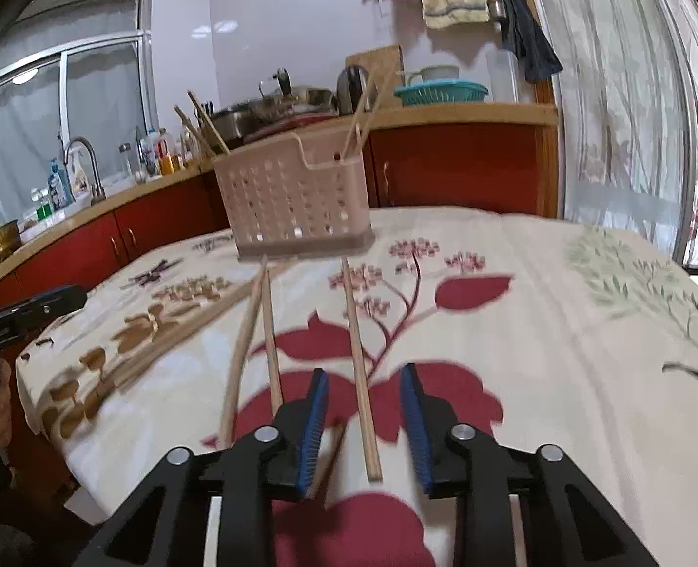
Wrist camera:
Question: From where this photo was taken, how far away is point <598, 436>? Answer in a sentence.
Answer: From the lens, point <598, 436> is about 8.9 cm away.

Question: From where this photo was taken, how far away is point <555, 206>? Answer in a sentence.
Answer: From the lens, point <555, 206> is about 88.6 cm away.

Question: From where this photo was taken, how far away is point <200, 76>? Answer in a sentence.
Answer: From the lens, point <200, 76> is about 132.6 cm away.

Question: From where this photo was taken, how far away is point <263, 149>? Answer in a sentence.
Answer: From the lens, point <263, 149> is about 29.4 cm away.

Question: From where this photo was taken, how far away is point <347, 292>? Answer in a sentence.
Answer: From the lens, point <347, 292> is about 25.9 cm away.

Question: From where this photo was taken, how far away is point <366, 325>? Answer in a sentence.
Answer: From the lens, point <366, 325> is about 21.1 cm away.

